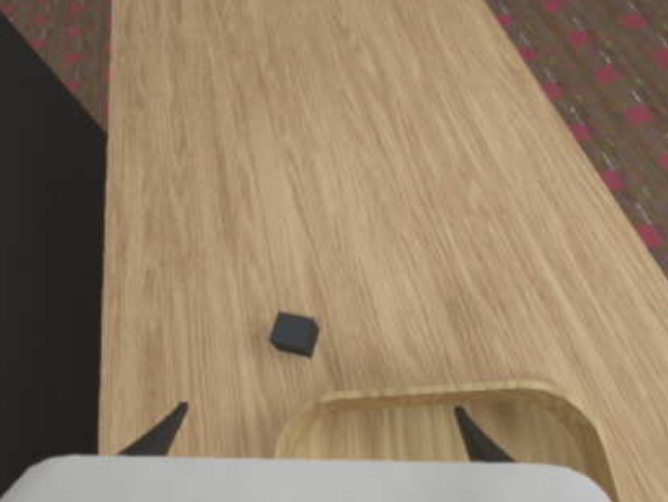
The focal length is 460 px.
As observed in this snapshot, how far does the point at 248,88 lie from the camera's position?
23.18 inches

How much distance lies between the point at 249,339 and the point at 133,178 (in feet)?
0.863

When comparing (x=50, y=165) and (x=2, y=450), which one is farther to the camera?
(x=50, y=165)

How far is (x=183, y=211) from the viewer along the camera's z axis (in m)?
0.511

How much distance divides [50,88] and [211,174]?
25.90 inches

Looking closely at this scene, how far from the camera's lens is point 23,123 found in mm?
825

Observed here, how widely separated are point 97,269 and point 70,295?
11.9 centimetres

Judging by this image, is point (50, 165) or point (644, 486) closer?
point (644, 486)

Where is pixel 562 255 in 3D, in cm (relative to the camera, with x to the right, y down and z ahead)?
(20.5, 0.4, 41.4)

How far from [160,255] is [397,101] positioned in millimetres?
317

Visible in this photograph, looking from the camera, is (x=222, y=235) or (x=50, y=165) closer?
(x=222, y=235)

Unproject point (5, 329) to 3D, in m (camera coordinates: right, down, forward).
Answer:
(-0.470, 0.112, 0.651)

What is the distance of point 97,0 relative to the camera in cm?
220.7

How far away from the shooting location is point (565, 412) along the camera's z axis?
328 millimetres

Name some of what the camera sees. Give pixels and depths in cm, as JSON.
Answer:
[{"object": "block", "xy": [295, 334], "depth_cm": 38.8}]

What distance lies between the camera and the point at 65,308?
795 millimetres

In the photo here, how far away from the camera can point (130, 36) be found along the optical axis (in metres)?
0.686

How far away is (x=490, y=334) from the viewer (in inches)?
15.40
